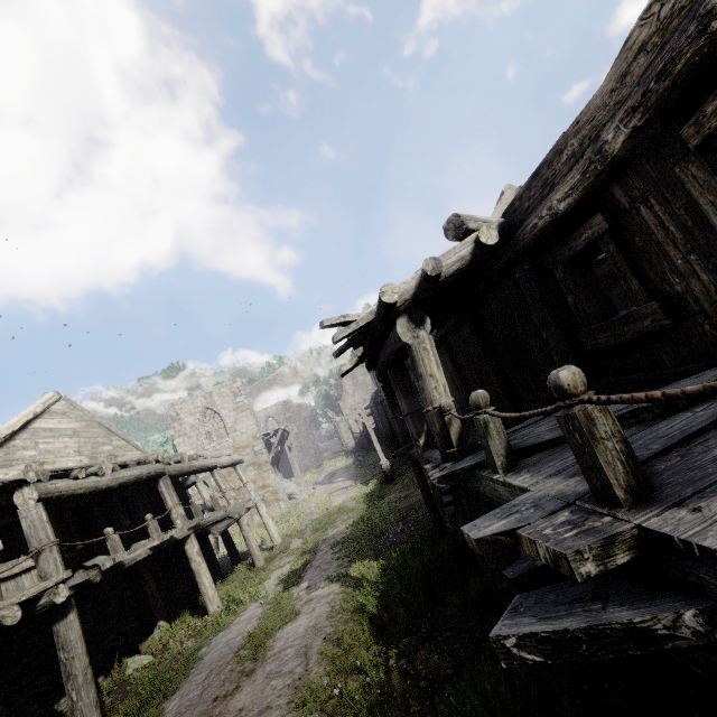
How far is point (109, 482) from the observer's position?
998 centimetres

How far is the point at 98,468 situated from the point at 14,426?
3.50m

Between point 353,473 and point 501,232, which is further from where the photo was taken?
point 353,473

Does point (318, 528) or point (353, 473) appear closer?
point (318, 528)

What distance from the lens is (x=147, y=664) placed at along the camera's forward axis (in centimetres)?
907

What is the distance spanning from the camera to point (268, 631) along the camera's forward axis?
7.41 metres

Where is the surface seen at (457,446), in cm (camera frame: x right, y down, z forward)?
(136, 121, 492)

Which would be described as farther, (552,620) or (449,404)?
(449,404)

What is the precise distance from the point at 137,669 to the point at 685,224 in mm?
14356

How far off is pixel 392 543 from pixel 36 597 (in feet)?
26.0

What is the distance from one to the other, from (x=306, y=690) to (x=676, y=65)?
773 centimetres

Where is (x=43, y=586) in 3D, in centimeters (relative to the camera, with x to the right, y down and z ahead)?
(-602, 435, 684)

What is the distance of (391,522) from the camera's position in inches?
481

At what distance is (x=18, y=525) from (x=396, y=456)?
396 inches

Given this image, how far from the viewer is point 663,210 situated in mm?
3369

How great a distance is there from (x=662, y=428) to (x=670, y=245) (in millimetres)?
1976

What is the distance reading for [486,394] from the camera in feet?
11.6

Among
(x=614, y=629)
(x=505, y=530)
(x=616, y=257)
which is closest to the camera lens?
(x=614, y=629)

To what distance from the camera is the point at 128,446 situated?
14992 millimetres

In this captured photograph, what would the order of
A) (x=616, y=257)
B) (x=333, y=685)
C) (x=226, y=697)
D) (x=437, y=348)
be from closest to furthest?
1. (x=616, y=257)
2. (x=333, y=685)
3. (x=226, y=697)
4. (x=437, y=348)

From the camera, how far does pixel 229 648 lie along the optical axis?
7398 millimetres

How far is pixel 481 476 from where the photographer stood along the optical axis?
145 inches

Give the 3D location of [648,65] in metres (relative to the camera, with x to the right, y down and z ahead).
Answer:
(2.46, -2.49, 3.04)
